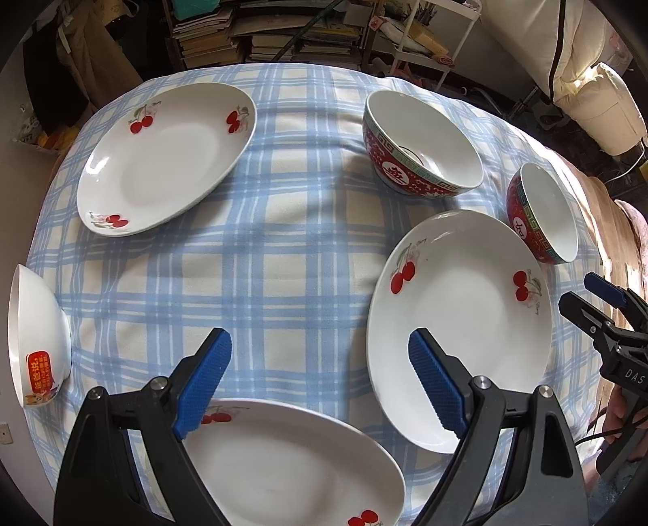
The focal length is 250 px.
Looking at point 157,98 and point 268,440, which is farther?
point 157,98

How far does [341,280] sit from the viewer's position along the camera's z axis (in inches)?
6.55

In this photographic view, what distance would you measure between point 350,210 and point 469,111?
28.5 cm

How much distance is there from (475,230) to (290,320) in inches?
6.34

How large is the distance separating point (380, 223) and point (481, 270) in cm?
10.1

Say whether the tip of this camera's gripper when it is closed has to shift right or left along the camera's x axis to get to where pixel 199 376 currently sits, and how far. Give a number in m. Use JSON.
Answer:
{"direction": "left", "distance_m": 0.044}

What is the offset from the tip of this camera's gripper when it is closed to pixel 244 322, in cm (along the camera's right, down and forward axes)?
(-5.1, 0.5, 2.8)

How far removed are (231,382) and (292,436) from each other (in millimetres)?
55

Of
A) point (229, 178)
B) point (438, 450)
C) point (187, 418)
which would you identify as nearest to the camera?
point (187, 418)

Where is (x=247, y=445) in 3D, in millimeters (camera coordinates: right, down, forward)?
(-51, 127, 134)

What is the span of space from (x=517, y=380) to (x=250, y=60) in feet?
3.477

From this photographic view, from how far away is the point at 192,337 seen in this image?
0.492 ft

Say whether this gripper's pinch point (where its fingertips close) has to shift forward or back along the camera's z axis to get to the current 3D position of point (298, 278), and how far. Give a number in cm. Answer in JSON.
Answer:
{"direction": "forward", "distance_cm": 3.7}

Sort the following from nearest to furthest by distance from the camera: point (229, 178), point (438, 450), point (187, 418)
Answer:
point (187, 418) < point (438, 450) < point (229, 178)

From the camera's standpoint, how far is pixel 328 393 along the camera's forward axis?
15.1 cm

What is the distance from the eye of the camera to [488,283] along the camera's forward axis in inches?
7.20

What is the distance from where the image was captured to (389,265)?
0.155 metres

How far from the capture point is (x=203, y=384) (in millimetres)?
78

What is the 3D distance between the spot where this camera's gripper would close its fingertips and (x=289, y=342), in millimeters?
38

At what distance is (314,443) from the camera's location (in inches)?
5.29

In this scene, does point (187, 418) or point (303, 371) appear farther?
point (303, 371)

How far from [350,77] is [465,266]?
255 millimetres

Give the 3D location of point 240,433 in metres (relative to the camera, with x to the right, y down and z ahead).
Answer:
(-0.054, 0.116, 0.134)

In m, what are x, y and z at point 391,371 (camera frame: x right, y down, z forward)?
(0.048, 0.072, 0.152)

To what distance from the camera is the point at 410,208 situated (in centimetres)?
19.5

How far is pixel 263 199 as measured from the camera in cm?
18.1

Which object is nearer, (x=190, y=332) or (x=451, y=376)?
(x=451, y=376)
